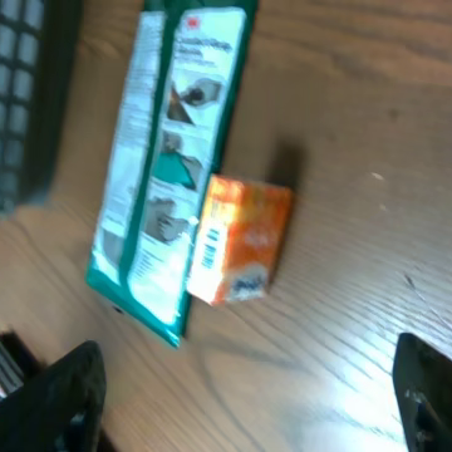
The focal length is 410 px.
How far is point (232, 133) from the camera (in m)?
0.300
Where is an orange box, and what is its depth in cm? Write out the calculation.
Location: (246, 207)
Edges: (225, 302), (252, 182)
Apparent span = sqrt((252 - 225)^2 + (302 - 182)^2) = 123 px
True span ≈ 7.4 cm
Depth = focal length * true span / apparent span = 410 * 7.4 / 123 = 24.7 cm
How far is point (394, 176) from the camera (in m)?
0.222
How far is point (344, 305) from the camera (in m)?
0.241
